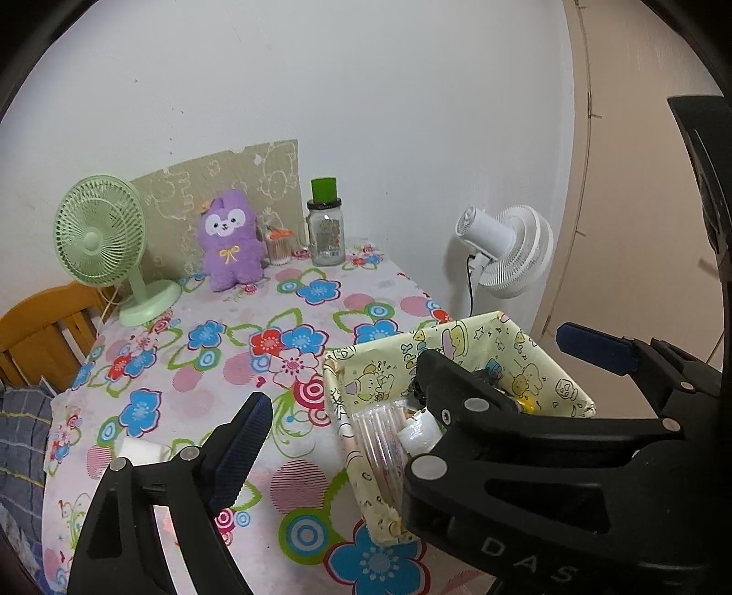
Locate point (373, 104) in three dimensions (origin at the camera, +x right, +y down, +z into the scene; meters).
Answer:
(0.010, -0.528, 0.541)

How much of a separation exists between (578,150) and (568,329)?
112.8cm

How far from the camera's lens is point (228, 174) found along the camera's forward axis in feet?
1.72

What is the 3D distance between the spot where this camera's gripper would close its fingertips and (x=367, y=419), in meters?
0.15

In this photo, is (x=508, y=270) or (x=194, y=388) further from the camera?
(x=508, y=270)

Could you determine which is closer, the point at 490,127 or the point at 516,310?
the point at 490,127

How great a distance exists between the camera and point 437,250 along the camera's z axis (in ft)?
2.80

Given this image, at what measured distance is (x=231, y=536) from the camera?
0.577 feet

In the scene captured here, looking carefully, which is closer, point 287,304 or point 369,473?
point 369,473

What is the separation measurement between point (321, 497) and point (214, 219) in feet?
1.80

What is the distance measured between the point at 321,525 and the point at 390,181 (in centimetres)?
73.4

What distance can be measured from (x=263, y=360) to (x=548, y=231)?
2.420ft

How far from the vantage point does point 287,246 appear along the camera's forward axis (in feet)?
1.98

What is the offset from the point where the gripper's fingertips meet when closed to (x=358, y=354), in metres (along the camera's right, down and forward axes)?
(-0.009, -0.005, 0.110)

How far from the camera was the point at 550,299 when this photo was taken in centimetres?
111.8

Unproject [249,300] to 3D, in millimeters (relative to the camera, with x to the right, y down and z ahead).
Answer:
(-224, -38, 495)

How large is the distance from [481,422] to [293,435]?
256mm

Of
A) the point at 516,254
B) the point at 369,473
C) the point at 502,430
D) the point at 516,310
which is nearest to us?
the point at 502,430

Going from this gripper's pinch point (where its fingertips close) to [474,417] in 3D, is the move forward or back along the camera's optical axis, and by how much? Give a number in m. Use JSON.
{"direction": "back", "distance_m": 0.064}

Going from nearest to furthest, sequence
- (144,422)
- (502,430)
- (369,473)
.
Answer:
(502,430) → (369,473) → (144,422)

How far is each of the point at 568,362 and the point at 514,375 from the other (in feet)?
3.86

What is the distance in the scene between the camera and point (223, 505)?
6.4 centimetres

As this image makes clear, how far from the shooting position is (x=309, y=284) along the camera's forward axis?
536 mm

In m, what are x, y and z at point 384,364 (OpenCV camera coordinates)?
(0.014, 0.041, 0.256)

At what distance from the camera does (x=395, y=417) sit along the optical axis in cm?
26.7

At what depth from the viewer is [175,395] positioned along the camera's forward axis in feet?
1.01

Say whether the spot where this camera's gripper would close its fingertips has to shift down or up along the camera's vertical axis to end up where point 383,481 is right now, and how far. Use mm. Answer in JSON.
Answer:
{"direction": "down", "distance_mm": 95}
